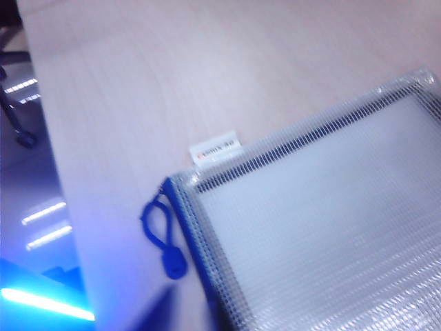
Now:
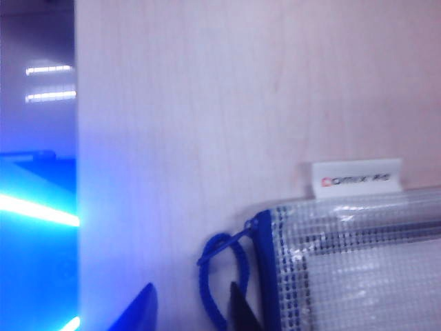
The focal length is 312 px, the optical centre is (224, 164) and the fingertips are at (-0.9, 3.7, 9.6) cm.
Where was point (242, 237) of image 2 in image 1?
[159, 196]
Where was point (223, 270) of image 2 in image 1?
[157, 221]
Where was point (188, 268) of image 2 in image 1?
[137, 226]
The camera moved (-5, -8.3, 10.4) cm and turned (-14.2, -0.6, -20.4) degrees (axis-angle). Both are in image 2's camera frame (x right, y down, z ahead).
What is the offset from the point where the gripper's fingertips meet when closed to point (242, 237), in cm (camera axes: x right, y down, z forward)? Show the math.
Match in image 1: (159, 196)
Lens distortion: small
Corrected for the turn = (159, 196) rotated by (14.2, 0.6, 20.4) degrees = (168, 95)
Disparity in y = 95 - 237 = -142 px
Pixels from centre = 95 - 164 = -69 px
Depth = (focal length * move down - pixels from centre * move ahead) / disparity = (312 * (-8.3) - (-69) * 10.4) / (-142) = (-2589.6 - (-717.6)) / (-142) = -1872 / (-142) = 13.2 cm
Right of the camera = (x - centre x) * depth / focal length = (242 - 224) * 13.2 / 312 = 0.8 cm
Down from the camera = (y - centre y) * depth / focal length = (237 - 164) * 13.2 / 312 = 3.1 cm
From the fingertips = (right, down, depth) - fingertips = (0.8, 3.1, 13.2) - (-0.9, 3.7, 9.6) = (1.7, -0.6, 3.6) cm
Between the fingers? no
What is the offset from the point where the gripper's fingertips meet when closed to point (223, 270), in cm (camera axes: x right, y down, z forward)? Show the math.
Match in image 1: (157, 221)
Lens distortion: small
Corrected for the turn = (157, 221) rotated by (14.2, 0.6, 20.4) degrees = (159, 118)
Disparity in y = 118 - 270 = -152 px
Pixels from centre = 118 - 164 = -46 px
Depth = (focal length * move down - pixels from centre * move ahead) / disparity = (312 * (-8.3) - (-46) * 10.4) / (-152) = (-2589.6 - (-478.4)) / (-152) = -2111.2 / (-152) = 13.9 cm
Right of the camera = (x - centre x) * depth / focal length = (223 - 224) * 13.9 / 312 = 0.0 cm
Down from the camera = (y - centre y) * depth / focal length = (270 - 164) * 13.9 / 312 = 4.7 cm
From the fingertips = (right, down, depth) - fingertips = (0.0, 4.7, 13.9) - (-0.9, 3.7, 9.6) = (0.9, 1.0, 4.3) cm
Between the fingers? no
